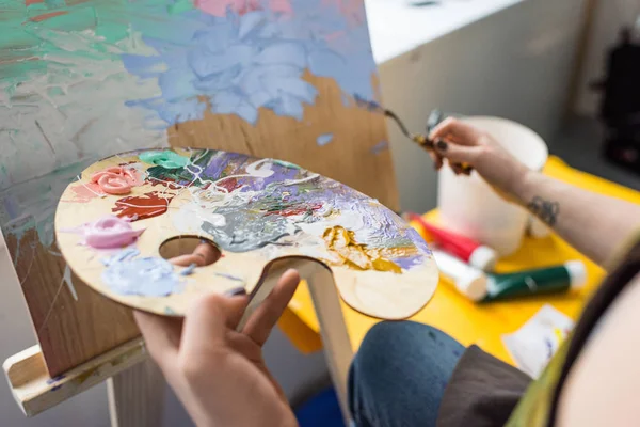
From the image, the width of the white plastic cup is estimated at 16.2 cm.
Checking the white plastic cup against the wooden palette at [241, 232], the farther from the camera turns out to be the white plastic cup.
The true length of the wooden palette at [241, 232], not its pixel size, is 34.1 cm.
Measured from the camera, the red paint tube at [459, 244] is 113.1 cm away.
